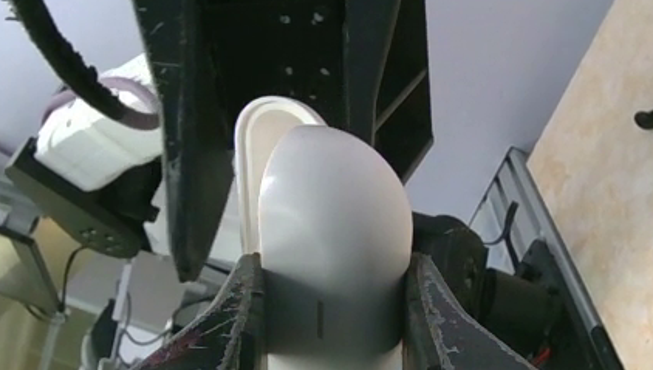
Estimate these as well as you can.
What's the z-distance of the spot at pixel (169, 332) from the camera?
91.1 centimeters
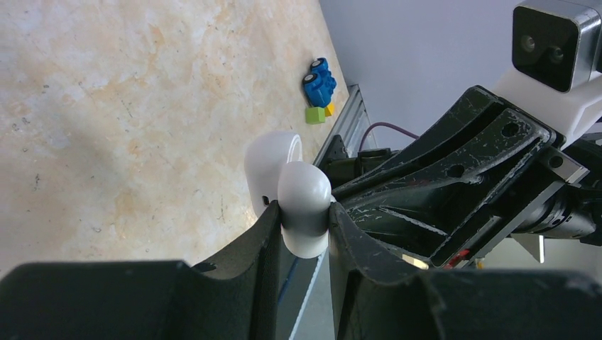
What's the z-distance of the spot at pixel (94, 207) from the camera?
23.1 centimeters
